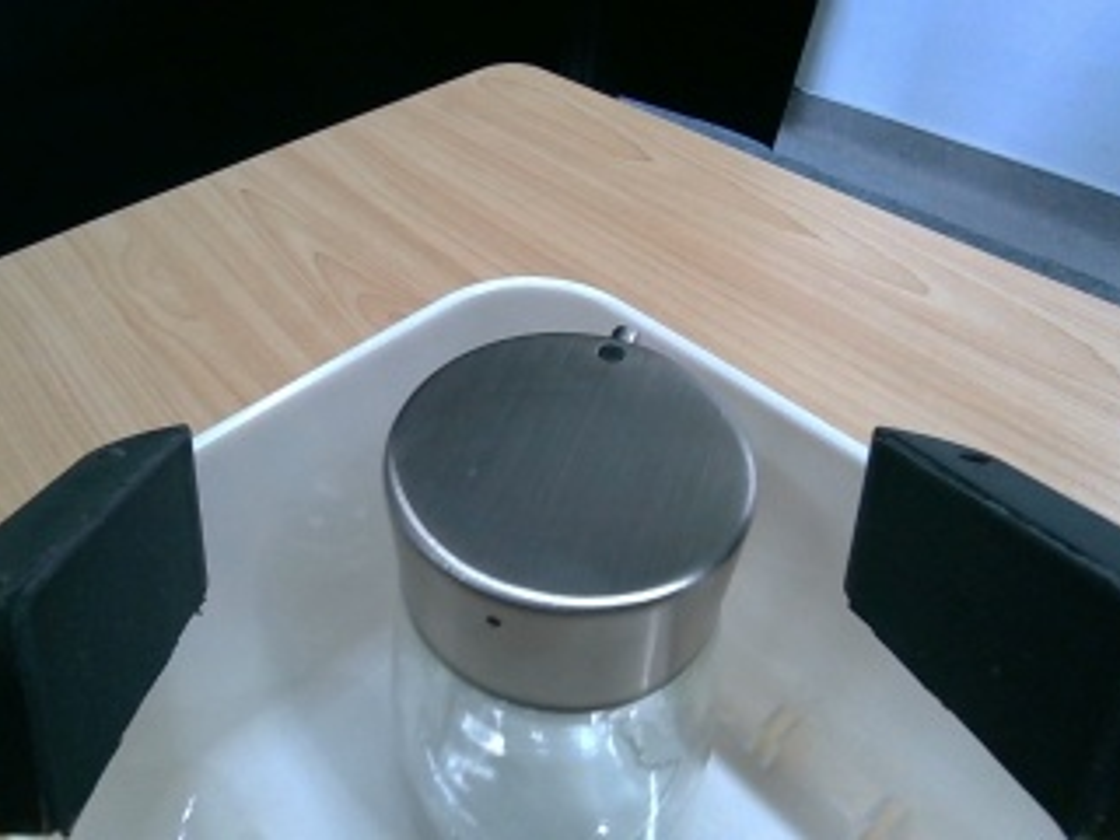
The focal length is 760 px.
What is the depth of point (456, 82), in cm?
45.1
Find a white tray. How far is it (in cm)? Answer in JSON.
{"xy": [253, 757], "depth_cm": 18.0}
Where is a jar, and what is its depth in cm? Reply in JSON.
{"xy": [568, 460], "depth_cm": 10.2}
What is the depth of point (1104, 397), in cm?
24.9
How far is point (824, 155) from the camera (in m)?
1.663
